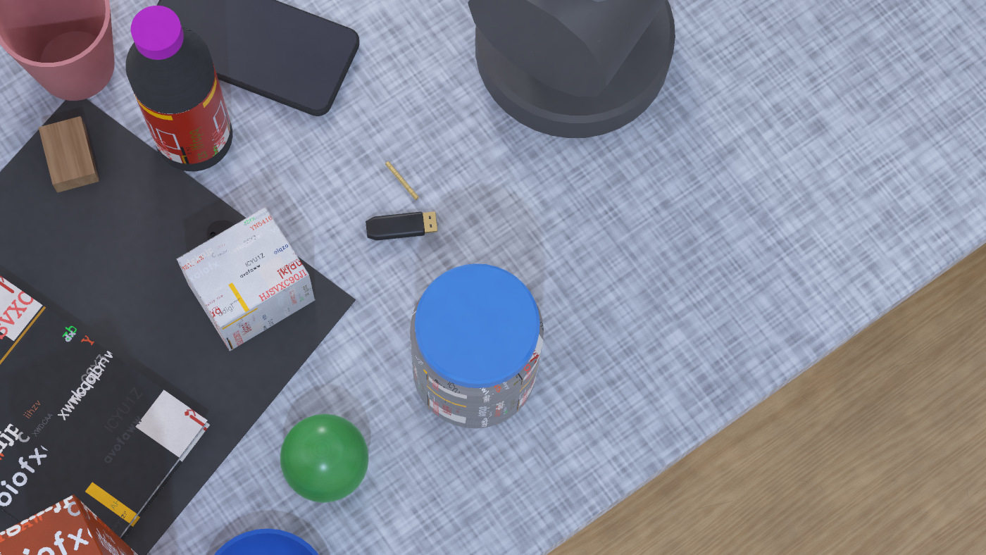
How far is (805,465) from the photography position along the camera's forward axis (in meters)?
1.801

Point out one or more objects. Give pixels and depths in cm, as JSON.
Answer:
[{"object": "bottle", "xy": [177, 91], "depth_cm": 111.7}, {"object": "phone", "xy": [272, 48], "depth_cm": 125.9}]

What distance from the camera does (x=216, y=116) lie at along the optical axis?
3.877 feet

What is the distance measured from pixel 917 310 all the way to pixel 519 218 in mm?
751

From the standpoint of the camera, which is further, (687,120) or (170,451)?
(687,120)

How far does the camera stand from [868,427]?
5.951 feet

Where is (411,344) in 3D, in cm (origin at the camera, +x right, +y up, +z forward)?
(-5.0, -4.1, 110.6)

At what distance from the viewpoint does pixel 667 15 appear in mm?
1245

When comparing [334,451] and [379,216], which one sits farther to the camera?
[379,216]

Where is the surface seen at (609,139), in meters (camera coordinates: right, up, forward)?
(0.081, 0.096, 1.254)

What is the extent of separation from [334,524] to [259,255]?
0.181 meters

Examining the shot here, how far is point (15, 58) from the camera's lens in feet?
3.838

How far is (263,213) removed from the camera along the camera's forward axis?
1167 millimetres

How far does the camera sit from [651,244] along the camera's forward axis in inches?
48.48

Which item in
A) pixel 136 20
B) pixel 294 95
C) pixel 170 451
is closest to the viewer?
pixel 136 20

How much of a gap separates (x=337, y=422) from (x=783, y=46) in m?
0.423

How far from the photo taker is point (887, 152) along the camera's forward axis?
125.6cm

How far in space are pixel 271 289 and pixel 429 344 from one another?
0.127 meters
